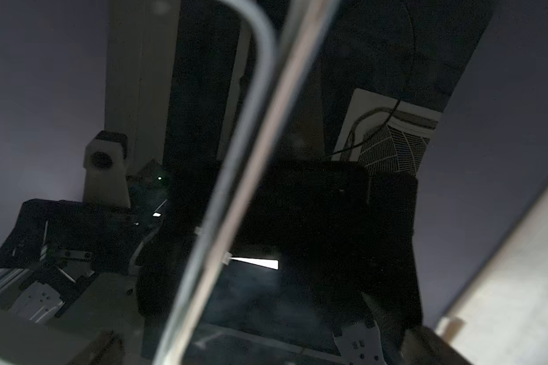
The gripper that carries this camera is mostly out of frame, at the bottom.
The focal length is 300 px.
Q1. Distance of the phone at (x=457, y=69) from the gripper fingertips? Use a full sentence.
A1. The straight-line distance between the gripper tips and the phone at (x=457, y=69) is 9.6 cm.

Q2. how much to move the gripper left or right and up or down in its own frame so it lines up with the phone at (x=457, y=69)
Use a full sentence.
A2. To line the gripper up with the phone at (x=457, y=69) in its own frame, it should move 5.4 cm to the right and 7.6 cm up.

